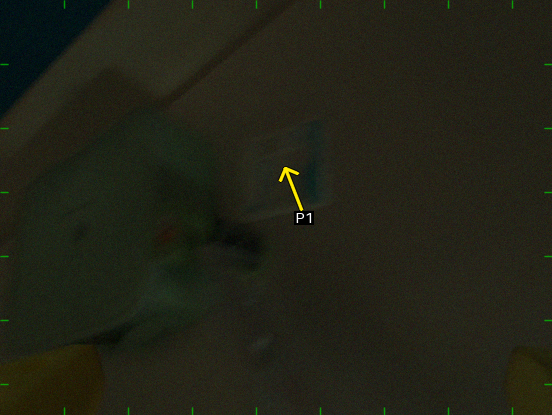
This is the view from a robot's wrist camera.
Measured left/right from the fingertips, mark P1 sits 1.6 centimeters to the left.
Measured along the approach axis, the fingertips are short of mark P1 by 31.3 centimeters.
